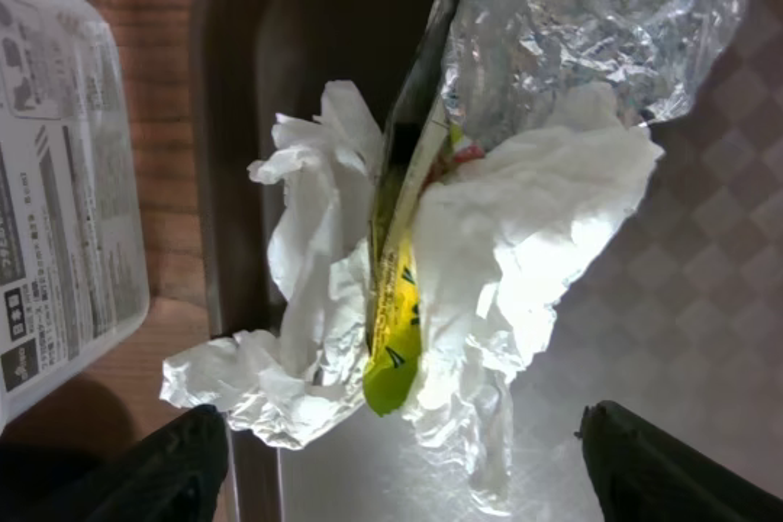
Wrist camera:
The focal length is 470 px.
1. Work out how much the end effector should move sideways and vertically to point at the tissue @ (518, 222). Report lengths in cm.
Right 2.7 centimeters and up 3.4 centimeters
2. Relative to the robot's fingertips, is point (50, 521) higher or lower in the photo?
Lower
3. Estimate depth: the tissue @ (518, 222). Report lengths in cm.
10.5 centimeters
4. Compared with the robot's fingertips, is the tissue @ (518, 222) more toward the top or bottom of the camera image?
Top
